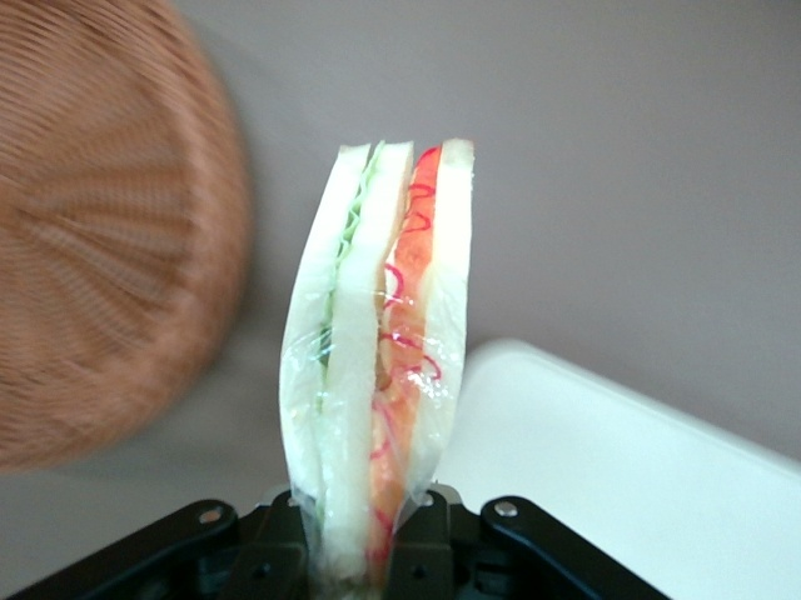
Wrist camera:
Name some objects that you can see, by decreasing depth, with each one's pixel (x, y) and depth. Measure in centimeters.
white tray: [696, 509], 36.5 cm
brown wicker basket: [125, 215], 28.3 cm

